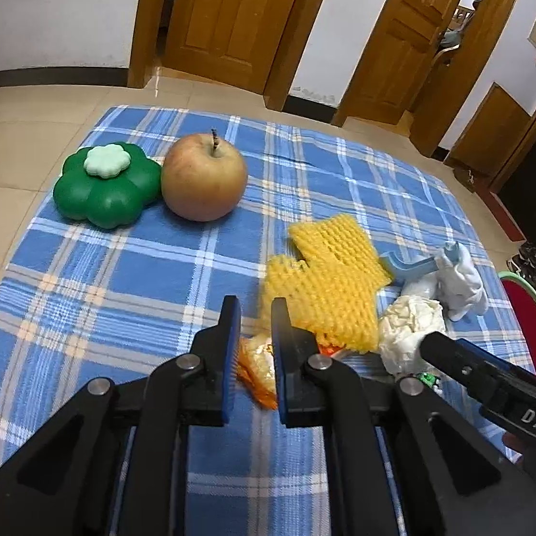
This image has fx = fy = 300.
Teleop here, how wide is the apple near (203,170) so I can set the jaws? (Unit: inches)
2.6 inches

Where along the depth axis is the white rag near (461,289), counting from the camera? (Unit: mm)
200 millimetres

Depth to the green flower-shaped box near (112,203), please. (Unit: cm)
19.6 centimetres

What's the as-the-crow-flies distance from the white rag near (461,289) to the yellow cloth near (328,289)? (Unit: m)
0.124 metres

